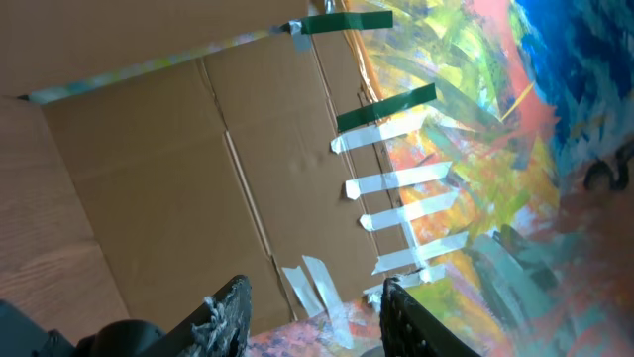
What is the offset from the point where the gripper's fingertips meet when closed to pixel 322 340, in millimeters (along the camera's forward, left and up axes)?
(905, -15, -469)

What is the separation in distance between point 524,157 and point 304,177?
72.2 cm

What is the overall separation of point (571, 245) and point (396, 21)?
0.94 metres

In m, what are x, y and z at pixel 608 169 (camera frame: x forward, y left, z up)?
(1.069, -0.977, 0.034)

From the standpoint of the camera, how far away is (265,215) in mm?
942

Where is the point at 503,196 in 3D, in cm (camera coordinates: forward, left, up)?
(104.5, -60.7, -5.7)

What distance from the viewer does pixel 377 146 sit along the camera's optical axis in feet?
3.19

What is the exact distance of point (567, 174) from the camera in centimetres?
106.1

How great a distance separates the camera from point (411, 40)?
95.6 cm

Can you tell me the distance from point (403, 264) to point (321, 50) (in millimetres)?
697

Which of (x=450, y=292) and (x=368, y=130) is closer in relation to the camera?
(x=368, y=130)

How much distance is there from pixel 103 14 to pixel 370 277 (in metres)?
0.93

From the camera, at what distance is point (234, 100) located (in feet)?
2.96

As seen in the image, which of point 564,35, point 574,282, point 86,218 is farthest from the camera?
point 574,282

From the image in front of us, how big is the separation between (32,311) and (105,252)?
270mm

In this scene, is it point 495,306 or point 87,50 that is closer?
point 87,50

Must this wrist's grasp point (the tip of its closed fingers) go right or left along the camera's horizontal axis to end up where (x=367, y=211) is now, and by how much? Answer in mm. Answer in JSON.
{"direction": "right", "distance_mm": 151}

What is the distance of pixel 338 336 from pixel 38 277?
0.79 meters

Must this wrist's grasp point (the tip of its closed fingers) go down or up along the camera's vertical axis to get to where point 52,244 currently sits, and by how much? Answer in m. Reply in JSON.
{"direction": "down", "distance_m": 0.116}

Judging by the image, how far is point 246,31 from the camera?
0.85 metres

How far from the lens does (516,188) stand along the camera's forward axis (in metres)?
1.05

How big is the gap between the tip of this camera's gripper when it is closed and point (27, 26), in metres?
0.72

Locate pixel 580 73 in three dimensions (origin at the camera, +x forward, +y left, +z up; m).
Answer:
(1.036, -0.853, 0.342)

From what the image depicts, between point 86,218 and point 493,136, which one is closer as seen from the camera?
point 86,218

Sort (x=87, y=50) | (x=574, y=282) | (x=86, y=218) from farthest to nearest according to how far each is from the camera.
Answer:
(x=574, y=282)
(x=86, y=218)
(x=87, y=50)

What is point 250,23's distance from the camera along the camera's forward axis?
0.80 m

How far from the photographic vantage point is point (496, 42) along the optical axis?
0.99 m
